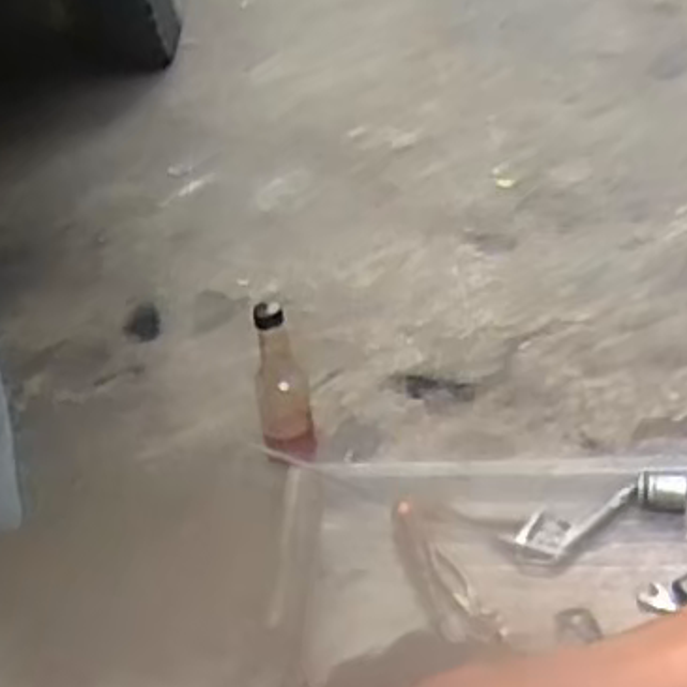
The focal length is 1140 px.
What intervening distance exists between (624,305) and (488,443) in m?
0.311

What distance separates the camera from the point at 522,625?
0.982 metres

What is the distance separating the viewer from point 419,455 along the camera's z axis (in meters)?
1.171

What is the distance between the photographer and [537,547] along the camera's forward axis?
3.475ft

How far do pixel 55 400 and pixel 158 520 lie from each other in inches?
10.82

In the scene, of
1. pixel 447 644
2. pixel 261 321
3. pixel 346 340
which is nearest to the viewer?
pixel 447 644

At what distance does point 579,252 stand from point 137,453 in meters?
0.637

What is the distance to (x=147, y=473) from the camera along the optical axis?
1.199 meters

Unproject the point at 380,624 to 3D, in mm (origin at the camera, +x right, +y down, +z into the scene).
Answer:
(30, 238, 991)

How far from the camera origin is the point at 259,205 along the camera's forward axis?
1.714 meters

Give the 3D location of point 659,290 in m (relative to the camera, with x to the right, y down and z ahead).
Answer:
(0.383, -0.066, 1.415)

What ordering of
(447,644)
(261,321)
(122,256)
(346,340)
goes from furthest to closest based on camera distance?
(122,256) > (346,340) > (261,321) > (447,644)

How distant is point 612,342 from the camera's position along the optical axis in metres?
1.311

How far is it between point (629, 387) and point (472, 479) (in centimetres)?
22.5

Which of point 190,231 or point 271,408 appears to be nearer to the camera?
point 271,408

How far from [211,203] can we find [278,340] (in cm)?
66.0

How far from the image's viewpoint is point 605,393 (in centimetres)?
123.3

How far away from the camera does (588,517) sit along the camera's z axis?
3.560ft

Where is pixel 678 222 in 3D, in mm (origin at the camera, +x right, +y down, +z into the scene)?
(442, -161, 1538)

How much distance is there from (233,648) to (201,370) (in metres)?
0.443

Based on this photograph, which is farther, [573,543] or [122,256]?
[122,256]

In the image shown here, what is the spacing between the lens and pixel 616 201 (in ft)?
5.332

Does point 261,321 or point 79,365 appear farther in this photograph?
point 79,365
